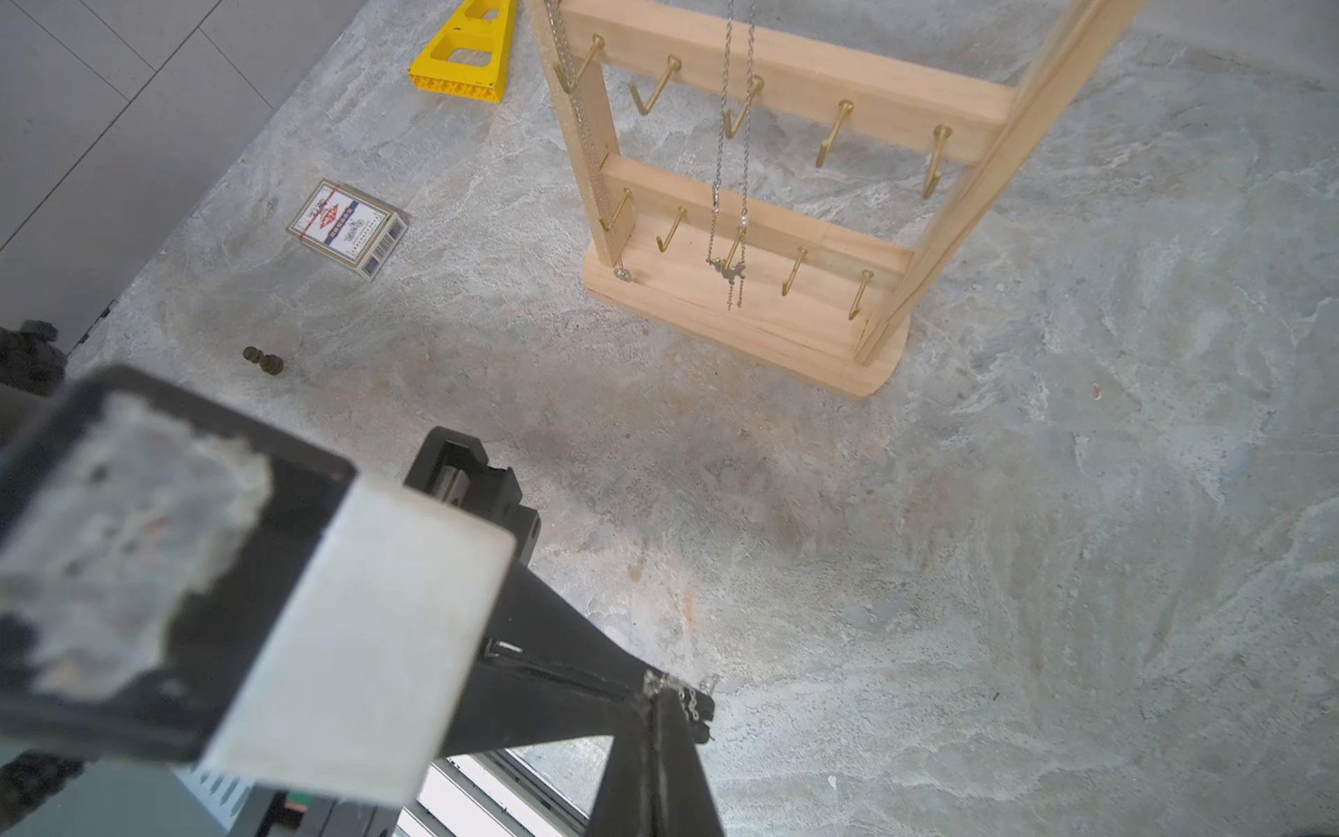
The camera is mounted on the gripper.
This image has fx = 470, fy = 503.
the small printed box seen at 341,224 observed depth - 43 centimetres.
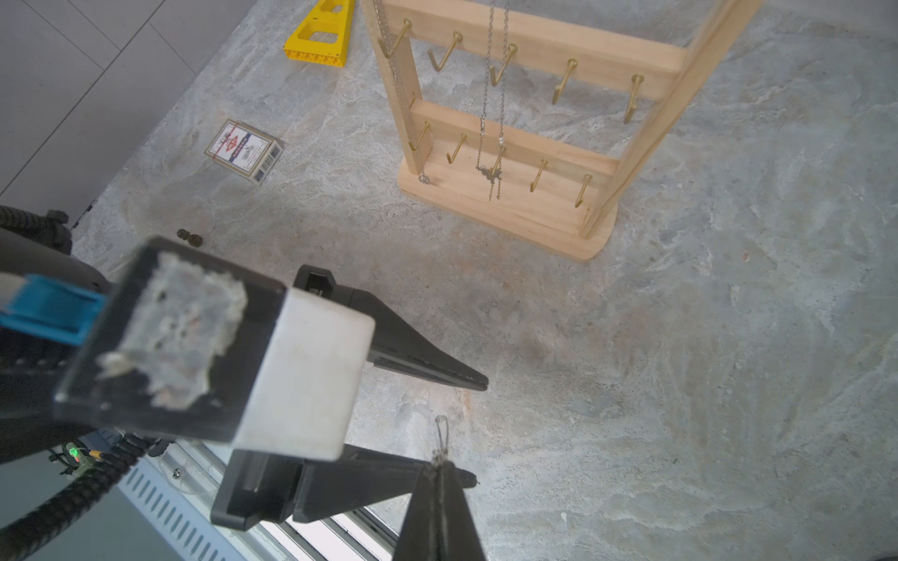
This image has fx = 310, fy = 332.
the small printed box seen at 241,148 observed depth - 44 centimetres.
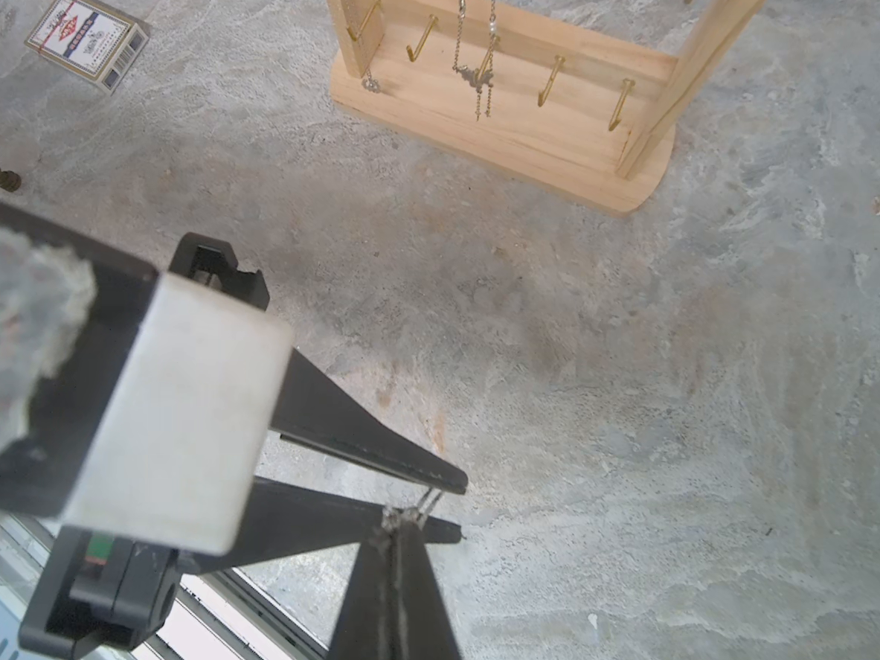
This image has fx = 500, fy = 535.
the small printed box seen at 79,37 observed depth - 44 centimetres.
